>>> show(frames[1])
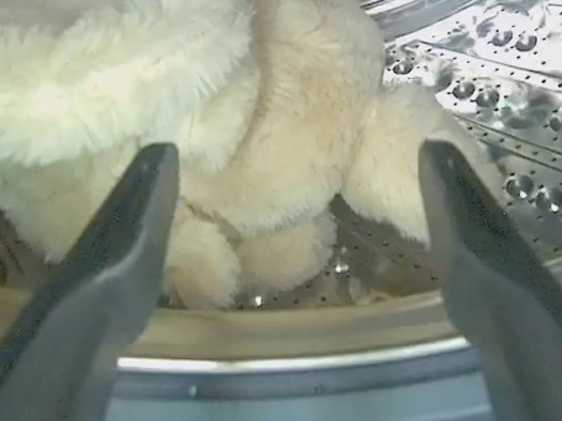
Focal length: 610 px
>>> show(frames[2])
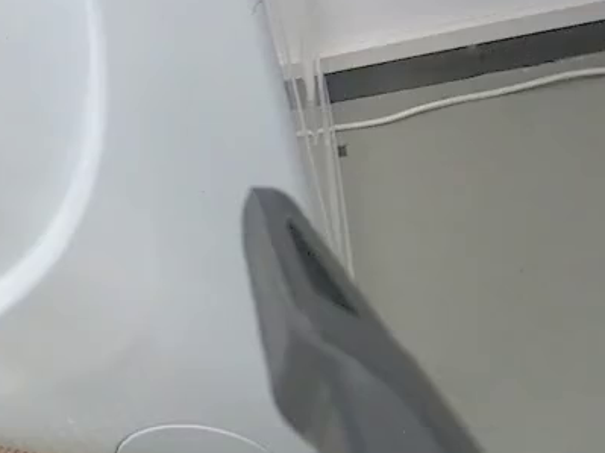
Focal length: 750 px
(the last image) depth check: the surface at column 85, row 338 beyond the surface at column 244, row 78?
Yes
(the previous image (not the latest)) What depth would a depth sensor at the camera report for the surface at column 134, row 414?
6.1 in
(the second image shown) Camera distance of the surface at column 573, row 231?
29.9 in
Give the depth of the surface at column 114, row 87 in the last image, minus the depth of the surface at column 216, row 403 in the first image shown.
5.8 in
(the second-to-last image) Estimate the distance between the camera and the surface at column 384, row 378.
6.7 in
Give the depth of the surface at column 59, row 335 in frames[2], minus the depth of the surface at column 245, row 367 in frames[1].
10.0 in
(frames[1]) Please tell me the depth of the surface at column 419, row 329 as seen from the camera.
7.0 in
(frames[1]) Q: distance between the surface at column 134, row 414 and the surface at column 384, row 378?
2.6 in
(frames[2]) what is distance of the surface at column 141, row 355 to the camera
17.1 in
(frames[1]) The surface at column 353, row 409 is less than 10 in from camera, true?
Yes
